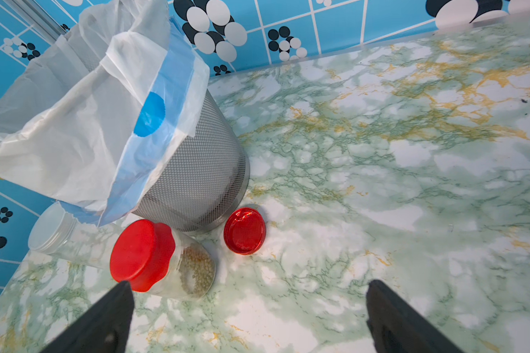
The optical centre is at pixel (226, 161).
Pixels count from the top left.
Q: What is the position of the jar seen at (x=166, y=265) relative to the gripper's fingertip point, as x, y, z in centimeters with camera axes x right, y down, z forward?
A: [-8.6, 6.2, 17.2]
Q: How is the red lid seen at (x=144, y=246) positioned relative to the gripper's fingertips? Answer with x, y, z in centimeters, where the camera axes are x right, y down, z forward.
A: [-10.8, 4.1, 16.7]
